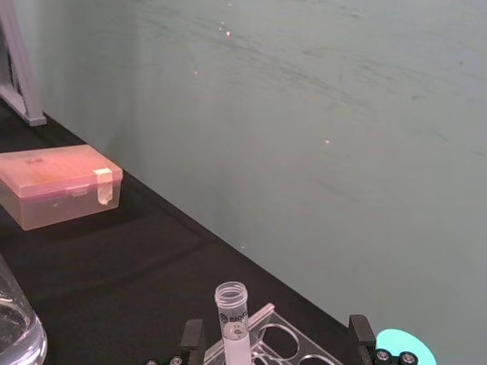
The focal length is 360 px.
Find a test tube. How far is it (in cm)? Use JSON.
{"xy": [231, 335], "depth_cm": 20.5}
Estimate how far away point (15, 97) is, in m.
0.626
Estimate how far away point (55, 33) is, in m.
1.177
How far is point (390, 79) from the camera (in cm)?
61.2
